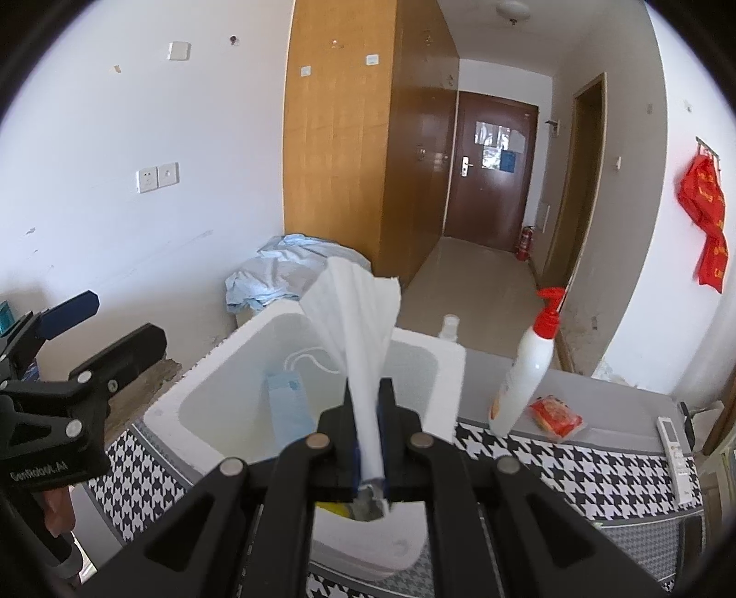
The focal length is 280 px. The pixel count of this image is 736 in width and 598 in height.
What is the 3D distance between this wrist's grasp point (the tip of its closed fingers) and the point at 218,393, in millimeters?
122

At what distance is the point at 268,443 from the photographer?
9.78 inches

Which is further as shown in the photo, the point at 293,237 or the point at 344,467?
the point at 293,237

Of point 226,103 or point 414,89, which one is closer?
point 226,103

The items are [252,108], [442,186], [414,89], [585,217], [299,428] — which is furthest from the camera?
[442,186]

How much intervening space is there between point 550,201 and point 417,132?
5.960 feet

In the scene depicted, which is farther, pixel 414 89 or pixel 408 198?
pixel 408 198

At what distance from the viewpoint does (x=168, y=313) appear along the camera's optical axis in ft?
3.036

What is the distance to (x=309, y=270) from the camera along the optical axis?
1217 millimetres

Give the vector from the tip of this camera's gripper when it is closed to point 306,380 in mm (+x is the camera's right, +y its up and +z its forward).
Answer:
(-61, -28, 132)

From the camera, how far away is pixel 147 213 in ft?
2.358

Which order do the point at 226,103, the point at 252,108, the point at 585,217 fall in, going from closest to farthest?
the point at 226,103, the point at 252,108, the point at 585,217

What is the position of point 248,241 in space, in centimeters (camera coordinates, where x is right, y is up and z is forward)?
(-59.4, 35.3, 127.2)

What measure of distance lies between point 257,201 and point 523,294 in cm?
227.4

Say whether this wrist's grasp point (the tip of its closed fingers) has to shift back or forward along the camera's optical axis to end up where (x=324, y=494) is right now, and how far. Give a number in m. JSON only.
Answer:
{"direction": "back", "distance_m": 0.065}

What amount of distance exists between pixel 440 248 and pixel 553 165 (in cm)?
168.1

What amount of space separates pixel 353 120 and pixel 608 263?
150.1cm

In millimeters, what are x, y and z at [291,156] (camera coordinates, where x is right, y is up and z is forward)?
(-403, 820, 1270)

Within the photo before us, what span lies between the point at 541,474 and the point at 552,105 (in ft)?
12.427

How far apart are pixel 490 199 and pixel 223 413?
3.662 metres

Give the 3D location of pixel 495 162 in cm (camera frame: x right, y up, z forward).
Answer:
(154.8, 184.3, 284.5)

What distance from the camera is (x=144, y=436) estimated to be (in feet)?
0.845

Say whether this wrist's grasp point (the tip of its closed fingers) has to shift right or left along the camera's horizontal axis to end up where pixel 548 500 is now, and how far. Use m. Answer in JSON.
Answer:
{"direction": "right", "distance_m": 0.042}

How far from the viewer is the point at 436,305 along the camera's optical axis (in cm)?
204.3

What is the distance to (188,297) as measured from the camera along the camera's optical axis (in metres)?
1.009

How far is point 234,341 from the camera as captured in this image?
0.203 metres

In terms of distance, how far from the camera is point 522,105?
2.313m
